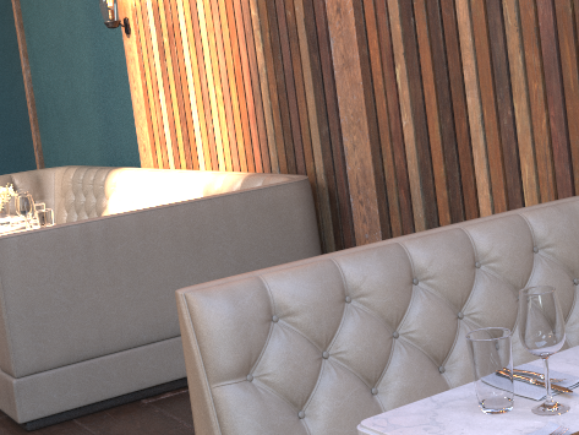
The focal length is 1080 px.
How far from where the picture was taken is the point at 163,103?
7221mm

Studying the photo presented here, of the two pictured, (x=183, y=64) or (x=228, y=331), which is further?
(x=183, y=64)

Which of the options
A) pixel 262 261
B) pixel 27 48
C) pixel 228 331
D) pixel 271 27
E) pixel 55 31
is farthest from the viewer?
pixel 27 48

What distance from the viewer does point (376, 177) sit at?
16.9 feet

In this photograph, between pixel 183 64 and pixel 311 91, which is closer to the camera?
pixel 311 91

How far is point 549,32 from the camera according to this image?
397 cm

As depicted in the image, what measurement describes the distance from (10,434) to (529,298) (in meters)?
3.26

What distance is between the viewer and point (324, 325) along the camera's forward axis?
301 cm

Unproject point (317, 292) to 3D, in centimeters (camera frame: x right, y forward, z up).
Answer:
(8, 302, -21)

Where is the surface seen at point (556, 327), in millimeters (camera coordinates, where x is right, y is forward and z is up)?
(519, 2102, -214)

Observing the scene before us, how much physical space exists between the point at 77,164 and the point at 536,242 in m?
6.31

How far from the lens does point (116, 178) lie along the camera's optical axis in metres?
7.71

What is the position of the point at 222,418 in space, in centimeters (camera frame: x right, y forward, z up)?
(-17, 286, -52)

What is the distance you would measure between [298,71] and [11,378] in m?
2.09

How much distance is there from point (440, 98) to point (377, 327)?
1.79 meters

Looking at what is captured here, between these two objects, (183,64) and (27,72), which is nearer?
(183,64)

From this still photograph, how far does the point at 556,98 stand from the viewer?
4005 mm

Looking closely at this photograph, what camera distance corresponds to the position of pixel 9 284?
15.4 feet

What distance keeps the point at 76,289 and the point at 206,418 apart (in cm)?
205

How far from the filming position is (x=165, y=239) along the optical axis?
16.5 feet

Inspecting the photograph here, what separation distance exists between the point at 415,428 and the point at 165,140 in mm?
5342

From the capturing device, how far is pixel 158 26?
23.2 feet

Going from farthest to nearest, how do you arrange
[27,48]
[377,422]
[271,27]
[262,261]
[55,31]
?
[27,48] → [55,31] → [271,27] → [262,261] → [377,422]
